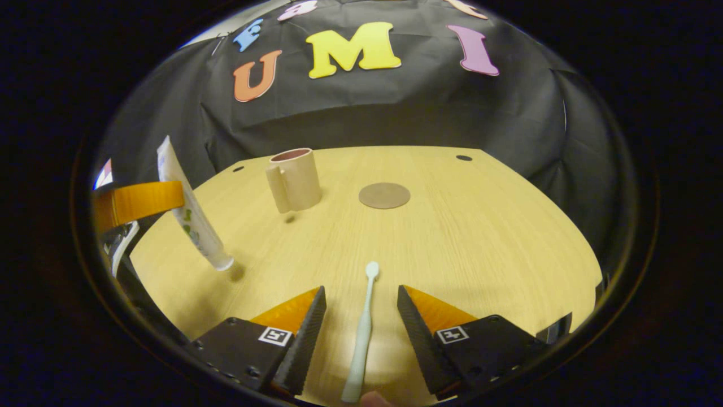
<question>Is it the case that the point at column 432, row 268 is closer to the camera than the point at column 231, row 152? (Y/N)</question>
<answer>Y.</answer>
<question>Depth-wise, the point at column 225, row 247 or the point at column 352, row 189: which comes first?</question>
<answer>point at column 225, row 247</answer>
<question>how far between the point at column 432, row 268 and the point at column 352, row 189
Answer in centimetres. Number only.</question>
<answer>24.9</answer>
